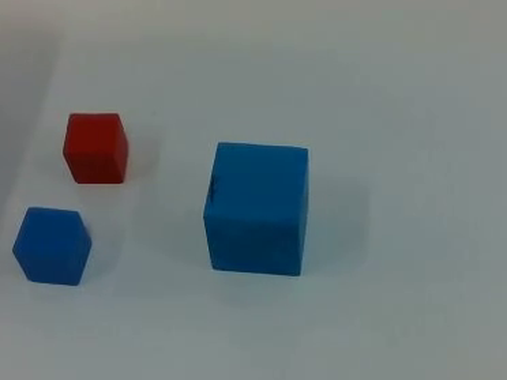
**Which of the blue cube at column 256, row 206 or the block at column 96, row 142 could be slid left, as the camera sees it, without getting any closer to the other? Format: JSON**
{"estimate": "the block"}

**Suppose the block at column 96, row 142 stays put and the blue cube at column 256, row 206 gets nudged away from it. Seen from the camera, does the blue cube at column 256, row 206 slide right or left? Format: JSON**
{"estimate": "right"}

